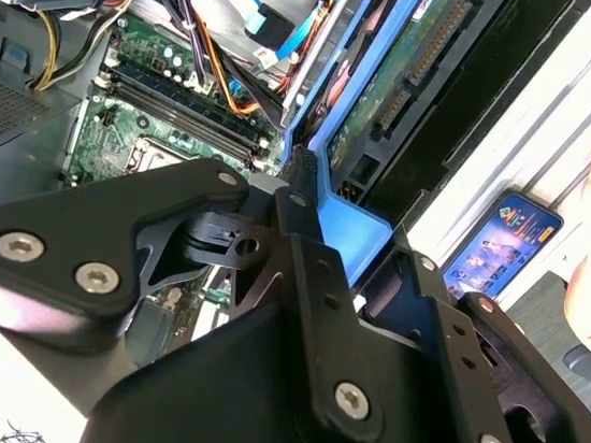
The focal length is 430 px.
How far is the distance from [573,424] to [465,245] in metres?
0.401

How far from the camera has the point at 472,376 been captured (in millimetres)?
79

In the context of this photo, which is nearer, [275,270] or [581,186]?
[275,270]

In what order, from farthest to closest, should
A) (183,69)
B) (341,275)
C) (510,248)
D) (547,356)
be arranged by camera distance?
(547,356)
(510,248)
(183,69)
(341,275)

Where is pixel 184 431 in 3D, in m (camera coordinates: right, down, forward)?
(-0.014, 0.027, 0.056)

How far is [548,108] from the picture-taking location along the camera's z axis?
39.7 cm

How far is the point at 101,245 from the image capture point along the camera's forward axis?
7.3cm

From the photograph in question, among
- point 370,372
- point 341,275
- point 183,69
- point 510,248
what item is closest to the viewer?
point 370,372

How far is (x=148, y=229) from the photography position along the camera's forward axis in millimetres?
84

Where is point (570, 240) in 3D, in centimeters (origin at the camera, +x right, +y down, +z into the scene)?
(31.0, 2.1, 46.7)

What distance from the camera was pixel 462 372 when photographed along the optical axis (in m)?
0.079

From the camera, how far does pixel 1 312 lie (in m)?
0.061

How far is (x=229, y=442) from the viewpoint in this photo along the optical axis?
2.25 inches

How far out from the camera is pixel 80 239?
7.2 cm

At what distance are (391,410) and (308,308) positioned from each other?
2.2cm

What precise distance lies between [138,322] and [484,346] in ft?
1.266

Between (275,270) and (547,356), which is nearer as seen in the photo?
(275,270)

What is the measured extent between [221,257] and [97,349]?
4.4cm

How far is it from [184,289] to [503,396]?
422mm

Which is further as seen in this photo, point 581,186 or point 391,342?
point 581,186

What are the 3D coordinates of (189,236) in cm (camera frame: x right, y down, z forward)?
(-2.5, 0.3, 10.3)

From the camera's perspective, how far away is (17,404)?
0.063 metres

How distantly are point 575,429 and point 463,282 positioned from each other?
1.398 ft
